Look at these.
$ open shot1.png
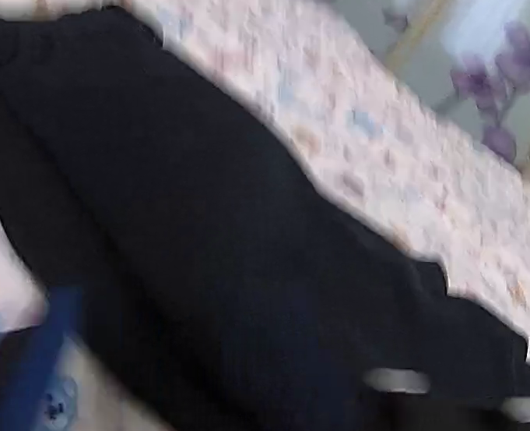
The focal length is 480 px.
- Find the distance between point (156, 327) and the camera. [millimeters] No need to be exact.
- Close to 139 mm.
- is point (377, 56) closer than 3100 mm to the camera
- Yes
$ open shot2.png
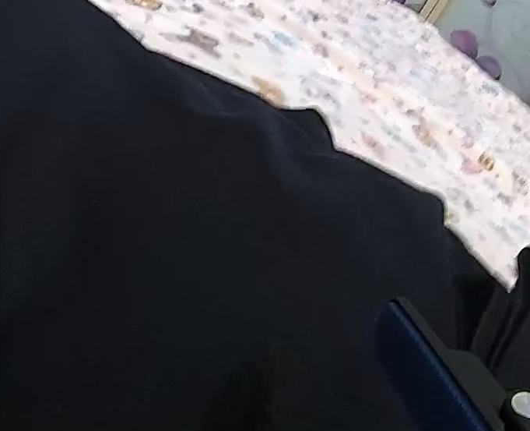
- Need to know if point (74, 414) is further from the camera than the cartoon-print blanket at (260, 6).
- No
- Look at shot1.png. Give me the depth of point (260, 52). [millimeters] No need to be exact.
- Point (260, 52) sits about 569 mm away.
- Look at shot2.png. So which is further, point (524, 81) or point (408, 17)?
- Point (524, 81), I'd say.
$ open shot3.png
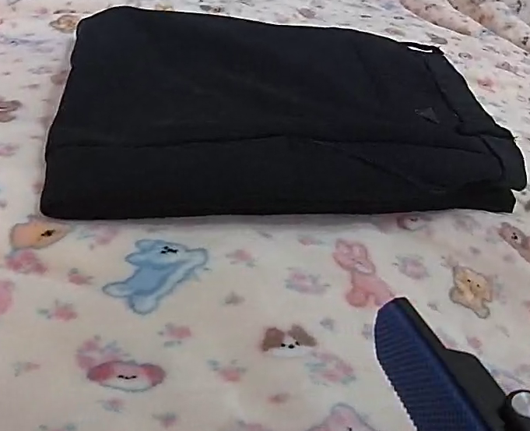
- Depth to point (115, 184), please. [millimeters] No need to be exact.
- Point (115, 184) sits about 221 mm away.
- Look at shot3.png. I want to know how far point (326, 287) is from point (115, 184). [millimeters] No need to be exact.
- Around 111 mm, point to point.
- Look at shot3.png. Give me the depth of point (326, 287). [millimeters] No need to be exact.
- 221 mm, roughly.
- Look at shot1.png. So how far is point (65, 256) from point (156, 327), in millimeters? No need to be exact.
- Close to 36 mm.
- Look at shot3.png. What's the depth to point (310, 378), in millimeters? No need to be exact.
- I'd say 174 mm.
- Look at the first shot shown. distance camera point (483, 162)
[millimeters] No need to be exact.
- Roughly 1171 mm from the viewpoint.
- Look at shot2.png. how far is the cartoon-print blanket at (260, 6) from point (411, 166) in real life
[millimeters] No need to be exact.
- That's roughly 244 mm.
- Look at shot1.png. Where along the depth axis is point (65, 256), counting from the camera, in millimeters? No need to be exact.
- Somewhere near 140 mm.
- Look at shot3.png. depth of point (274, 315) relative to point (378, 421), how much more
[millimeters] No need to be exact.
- Around 37 mm, I think.
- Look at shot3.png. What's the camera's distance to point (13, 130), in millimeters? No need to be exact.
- Approximately 254 mm.
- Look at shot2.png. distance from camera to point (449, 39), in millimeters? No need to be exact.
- Point (449, 39) sits about 2027 mm away.
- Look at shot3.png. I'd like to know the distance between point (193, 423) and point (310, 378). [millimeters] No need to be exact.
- My estimate is 49 mm.
